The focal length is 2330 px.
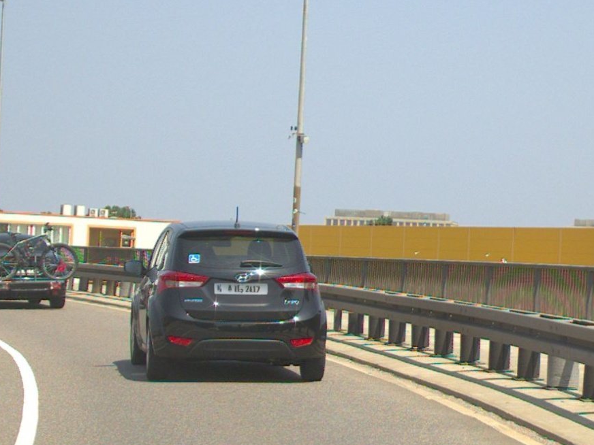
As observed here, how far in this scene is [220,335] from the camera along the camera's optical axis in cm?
2217

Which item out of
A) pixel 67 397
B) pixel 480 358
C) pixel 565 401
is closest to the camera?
pixel 565 401

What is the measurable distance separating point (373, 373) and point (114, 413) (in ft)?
17.1

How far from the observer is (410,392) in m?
20.7

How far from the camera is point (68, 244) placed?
141 feet

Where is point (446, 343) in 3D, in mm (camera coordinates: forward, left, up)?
(26779, -1721, -1386)

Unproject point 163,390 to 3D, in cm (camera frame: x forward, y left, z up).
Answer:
(2090, 119, -150)

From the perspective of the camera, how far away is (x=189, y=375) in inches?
893

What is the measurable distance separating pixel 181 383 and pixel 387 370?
2930mm

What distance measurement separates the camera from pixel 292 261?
2240 cm

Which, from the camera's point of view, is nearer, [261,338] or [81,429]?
[81,429]

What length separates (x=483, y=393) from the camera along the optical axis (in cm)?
2016

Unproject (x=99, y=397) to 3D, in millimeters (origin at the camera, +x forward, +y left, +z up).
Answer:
(20012, 1685, -1492)

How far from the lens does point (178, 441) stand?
16028 millimetres

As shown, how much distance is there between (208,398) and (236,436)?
343cm

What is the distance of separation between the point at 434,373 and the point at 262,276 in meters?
2.04

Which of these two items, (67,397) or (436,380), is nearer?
(67,397)

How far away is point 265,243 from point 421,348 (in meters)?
4.31

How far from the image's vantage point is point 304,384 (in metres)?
21.7

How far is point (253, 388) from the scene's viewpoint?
20944 millimetres

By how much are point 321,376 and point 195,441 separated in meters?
6.81

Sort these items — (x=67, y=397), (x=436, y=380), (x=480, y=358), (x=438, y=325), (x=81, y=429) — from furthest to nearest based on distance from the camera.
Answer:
(x=438, y=325) → (x=480, y=358) → (x=436, y=380) → (x=67, y=397) → (x=81, y=429)

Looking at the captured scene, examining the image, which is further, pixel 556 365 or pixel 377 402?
pixel 556 365
